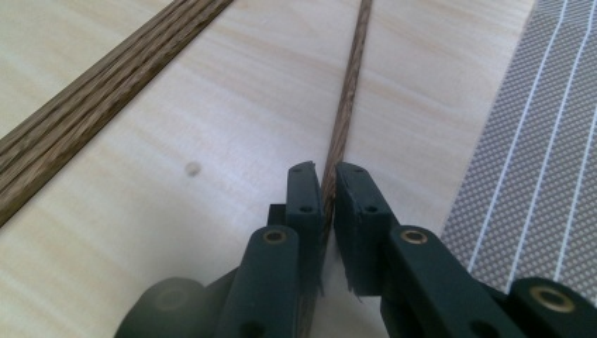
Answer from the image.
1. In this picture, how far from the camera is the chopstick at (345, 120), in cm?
13.0 cm
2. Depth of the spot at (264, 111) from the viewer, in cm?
13.2 cm
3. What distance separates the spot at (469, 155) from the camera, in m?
0.122 m
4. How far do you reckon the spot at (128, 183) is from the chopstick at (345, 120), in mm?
91 mm
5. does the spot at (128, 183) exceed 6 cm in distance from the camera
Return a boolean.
true
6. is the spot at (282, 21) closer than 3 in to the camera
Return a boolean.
false
